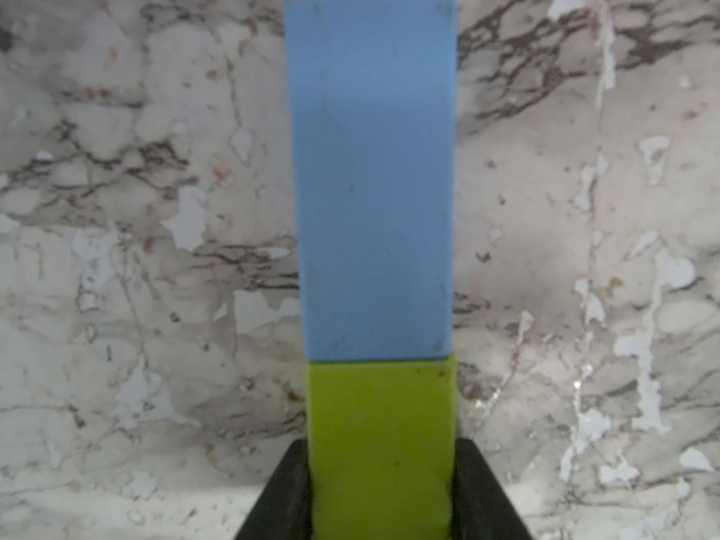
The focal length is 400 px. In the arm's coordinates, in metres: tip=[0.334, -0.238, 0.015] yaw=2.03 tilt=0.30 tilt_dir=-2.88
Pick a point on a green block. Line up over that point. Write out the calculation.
Green block: at (381, 452)
Going straight down, the gripper lands at: (377, 454)
Error right in the picture ≈ -0.001 m
Error up in the picture ≈ 0.012 m
Picture right, in the arm's axes = (cos(yaw), sin(yaw)) = (cos(2.03), sin(2.03)) = (-0.443, 0.896)
Picture up, in the arm's axes = (-sin(yaw), cos(yaw)) = (-0.896, -0.443)
Move = error right × picture right + error up × picture up = -0.001 × (-0.443, 0.896) + 0.012 × (-0.896, -0.443) = (-0.010, -0.006) m
Target = tip + move = (0.334, -0.238) + (-0.010, -0.006) = (0.324, -0.244) m
Length of the move = √((-0.010)² + (-0.006)²) = 0.012 m
Lined up to begin with (within 0.02 m)? 0.012 < 0.02, so yes
